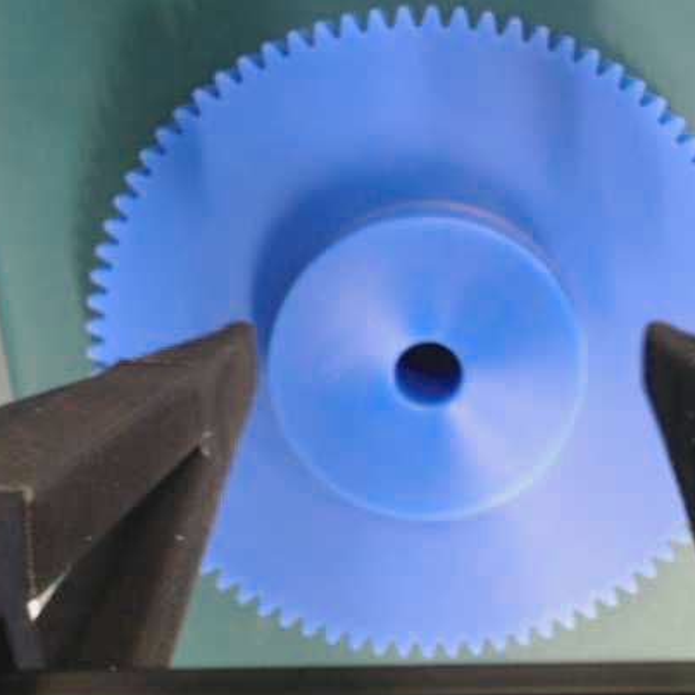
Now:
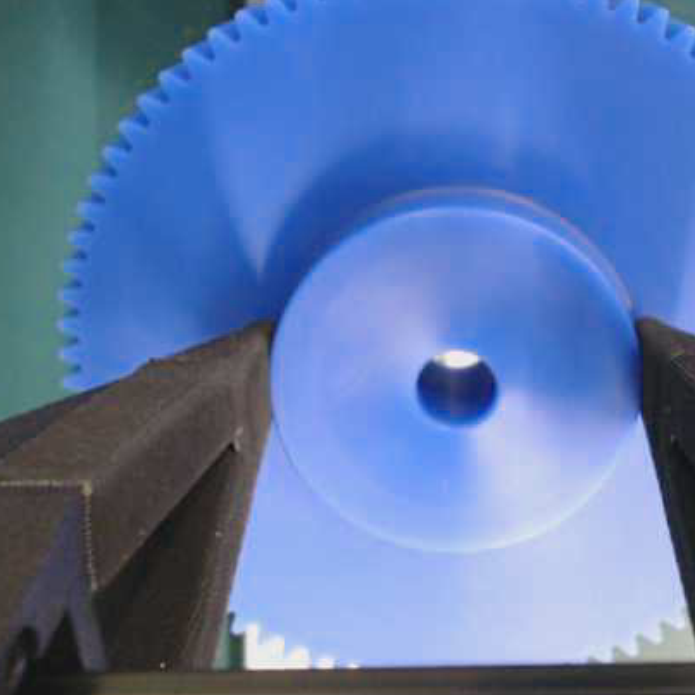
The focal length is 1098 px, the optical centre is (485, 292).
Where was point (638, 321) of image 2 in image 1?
moved
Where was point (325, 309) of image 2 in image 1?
moved
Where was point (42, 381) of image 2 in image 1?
out of view
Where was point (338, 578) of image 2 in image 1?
out of view
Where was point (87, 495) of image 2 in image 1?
on the gripper
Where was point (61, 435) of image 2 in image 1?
on the gripper
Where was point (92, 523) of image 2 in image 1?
on the gripper
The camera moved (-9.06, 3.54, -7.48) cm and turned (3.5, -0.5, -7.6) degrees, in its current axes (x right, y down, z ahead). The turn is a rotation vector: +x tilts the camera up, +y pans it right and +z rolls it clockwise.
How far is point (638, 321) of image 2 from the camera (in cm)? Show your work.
Match in image 1: it moved, so can't triangulate
Estimated depth ≈ 15.7 cm
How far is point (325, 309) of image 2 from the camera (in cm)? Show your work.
Match in image 1: it moved, so can't triangulate
Estimated depth ≈ 15.2 cm
